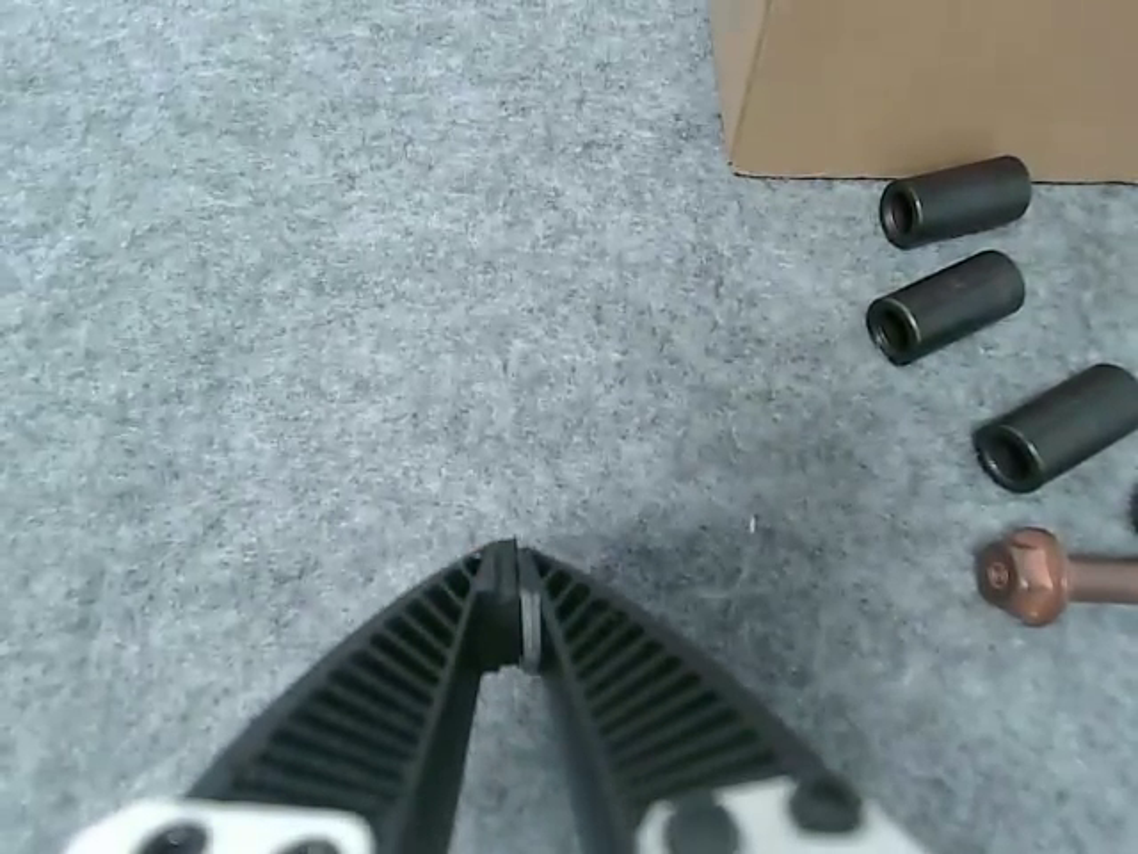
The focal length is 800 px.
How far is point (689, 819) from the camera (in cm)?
7.5
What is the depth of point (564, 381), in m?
0.20
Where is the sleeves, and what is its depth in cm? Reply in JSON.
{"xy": [943, 303], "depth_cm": 19.4}
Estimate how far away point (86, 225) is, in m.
0.22
